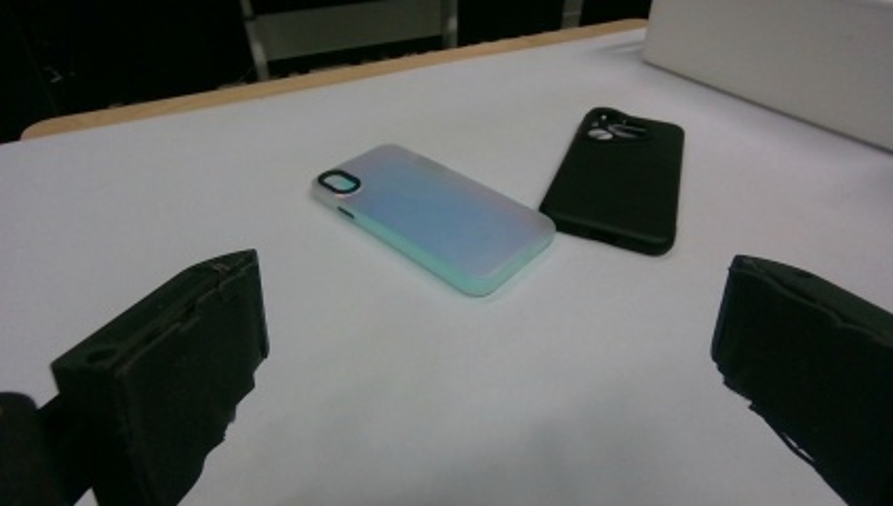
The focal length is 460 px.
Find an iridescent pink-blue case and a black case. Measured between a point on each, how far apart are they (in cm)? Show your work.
Iridescent pink-blue case: pixel (432, 216), depth ≈ 26.5 cm
Black case: pixel (618, 180), depth ≈ 29.3 cm
Gap in the image plane ≈ 12.1 cm
Depth gap = 29.3 - 26.5 = 2.8 cm
Distance = √(gap in the image plane² + depth gap²) = √(12.1² + 2.8²) = 12.4 cm
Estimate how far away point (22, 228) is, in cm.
26.8
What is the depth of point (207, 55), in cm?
146.7
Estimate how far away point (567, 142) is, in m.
0.354
